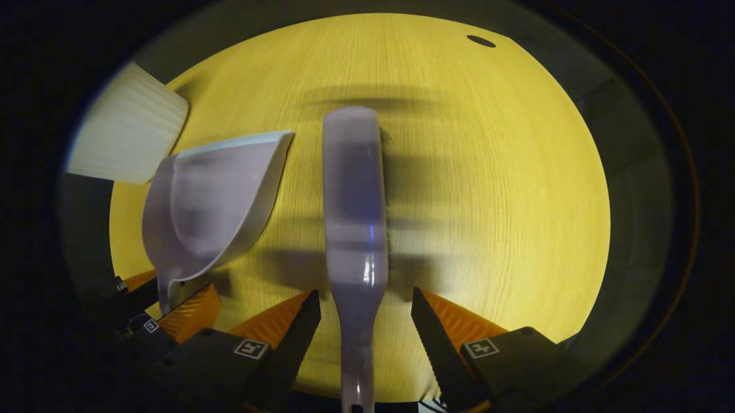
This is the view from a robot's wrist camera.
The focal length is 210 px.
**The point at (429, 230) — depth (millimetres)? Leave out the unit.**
147

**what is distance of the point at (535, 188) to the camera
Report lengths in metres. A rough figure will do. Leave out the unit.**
0.14

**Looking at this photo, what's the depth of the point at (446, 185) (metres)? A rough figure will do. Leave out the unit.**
0.15

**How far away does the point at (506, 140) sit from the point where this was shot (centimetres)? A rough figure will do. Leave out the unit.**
15

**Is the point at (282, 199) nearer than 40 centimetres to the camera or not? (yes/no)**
yes

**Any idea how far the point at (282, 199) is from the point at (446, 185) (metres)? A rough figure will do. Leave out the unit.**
0.13

